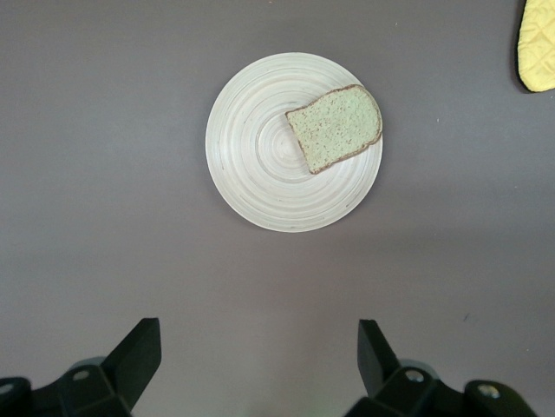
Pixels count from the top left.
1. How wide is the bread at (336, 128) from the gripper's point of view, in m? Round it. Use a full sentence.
The real-world width of the bread at (336, 128) is close to 0.14 m.
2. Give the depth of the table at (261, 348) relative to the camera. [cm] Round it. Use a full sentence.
The depth of the table at (261, 348) is 67 cm.
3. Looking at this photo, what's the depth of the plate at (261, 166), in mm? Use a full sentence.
The camera sees the plate at (261, 166) at a depth of 610 mm.
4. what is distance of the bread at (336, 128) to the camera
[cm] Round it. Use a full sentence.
The bread at (336, 128) appears at a camera distance of 56 cm.
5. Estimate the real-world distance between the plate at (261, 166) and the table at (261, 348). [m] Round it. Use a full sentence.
Measured point to point, the plate at (261, 166) and the table at (261, 348) are 0.36 m apart.
